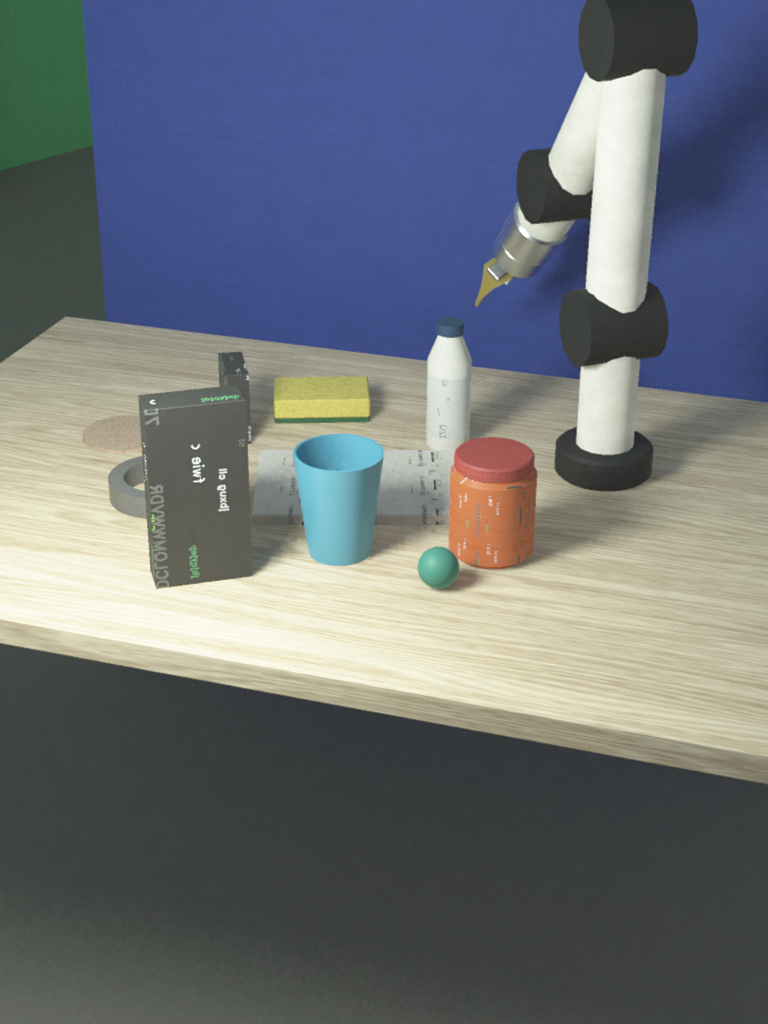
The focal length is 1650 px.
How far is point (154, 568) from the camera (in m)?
1.56
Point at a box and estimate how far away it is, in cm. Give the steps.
Position in the image: (196, 485)
Edges: (191, 389), (204, 582)
Span in pixels = sqrt((204 - 191)^2 + (582 - 389)^2) = 193 px
Physical span: about 18.9 cm
Depth = focal length * physical span / span in pixels = 1650 * 18.9 / 193 = 161.6 cm
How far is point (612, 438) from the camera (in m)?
1.75
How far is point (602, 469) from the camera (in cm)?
174.5
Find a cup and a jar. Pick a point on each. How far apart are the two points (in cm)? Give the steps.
Cup: pixel (338, 495), depth: about 156.6 cm
Jar: pixel (492, 503), depth: about 156.8 cm
Gap in the image plane: about 14.6 cm
Depth gap = 156.8 - 156.6 = 0.2 cm
Straight-line distance = sqrt(gap in the image plane^2 + depth gap^2) = sqrt(14.6^2 + 0.2^2) = 14.6 cm
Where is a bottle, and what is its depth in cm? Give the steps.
Position in the image: (448, 387)
Edges: (447, 449), (450, 317)
Span in pixels = sqrt((450 - 447)^2 + (449 - 317)^2) = 132 px
Physical span: about 14.9 cm
Depth = focal length * physical span / span in pixels = 1650 * 14.9 / 132 = 186.2 cm
